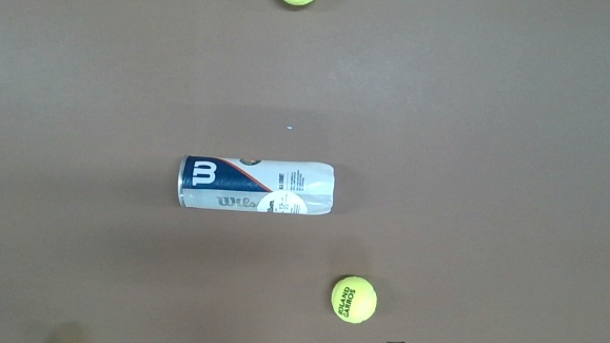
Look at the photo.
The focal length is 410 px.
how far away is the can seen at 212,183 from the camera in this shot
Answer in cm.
54.6 cm

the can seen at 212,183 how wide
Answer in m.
0.069 m

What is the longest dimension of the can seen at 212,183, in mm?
210 mm

